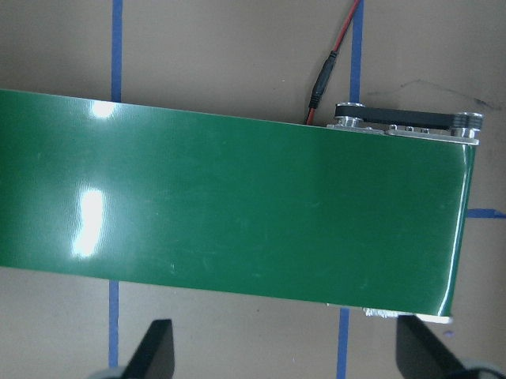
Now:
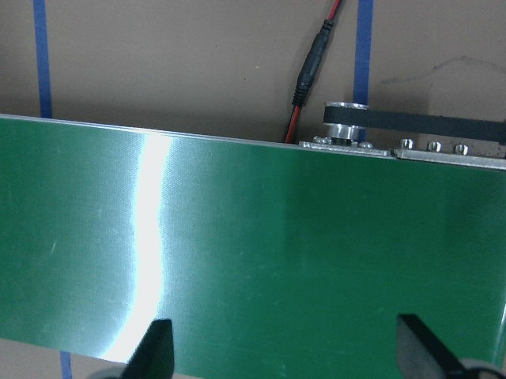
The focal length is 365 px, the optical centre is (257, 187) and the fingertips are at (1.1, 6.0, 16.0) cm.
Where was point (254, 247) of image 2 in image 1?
[293, 194]
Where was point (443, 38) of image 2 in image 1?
[406, 67]
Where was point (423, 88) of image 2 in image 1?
[394, 99]
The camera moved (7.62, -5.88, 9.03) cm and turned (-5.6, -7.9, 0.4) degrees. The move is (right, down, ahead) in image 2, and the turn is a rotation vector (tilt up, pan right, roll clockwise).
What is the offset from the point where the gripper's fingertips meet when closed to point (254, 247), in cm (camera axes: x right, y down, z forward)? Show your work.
Same point in image 1: (293, 194)
Lens distortion: small
With the camera's turn undone = (293, 194) rotated by (5.6, 7.9, -0.4) degrees = (345, 158)
Disparity in x = 345 - 254 = 91 px
Pixels from centre = 345 - 257 = 88 px
Depth = (focal length · move right - pixels from centre · move ahead) / disparity = (365 · 7.62 - 88 · 9.03) / 91 = (2781.3 - 794.64) / 91 = 1986.66 / 91 = 21.8 cm
Right of the camera = (x - centre x) · depth / focal length = (254 - 257) · 21.8 / 365 = -0.2 cm
Down from the camera = (y - centre y) · depth / focal length = (247 - 187) · 21.8 / 365 = 3.6 cm
Offset = (right, down, depth) - fingertips = (-0.2, 3.6, 21.8) - (1.1, 6.0, 16.0) = (-1.3, -2.4, 5.8) cm
Would closing now pinch that exact spot? no
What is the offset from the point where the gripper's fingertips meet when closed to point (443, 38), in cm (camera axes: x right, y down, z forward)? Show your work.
Same point in image 1: (406, 67)
Lens distortion: small
With the camera's turn undone = (406, 67) rotated by (5.6, 7.9, -0.4) degrees = (475, 14)
Disparity in x = 475 - 443 = 32 px
Pixels from centre = 475 - 257 = 218 px
Depth = (focal length · move right - pixels from centre · move ahead) / disparity = (365 · 7.62 - 218 · 9.03) / 32 = (2781.3 - 1968.54) / 32 = 812.76 / 32 = 25.4 cm
Right of the camera = (x - centre x) · depth / focal length = (443 - 257) · 25.4 / 365 = 12.9 cm
Down from the camera = (y - centre y) · depth / focal length = (38 - 187) · 25.4 / 365 = -10.4 cm
Offset = (right, down, depth) - fingertips = (12.9, -10.4, 25.4) - (1.1, 6.0, 16.0) = (11.8, -16.4, 9.4) cm
Would closing now pinch that exact spot? no
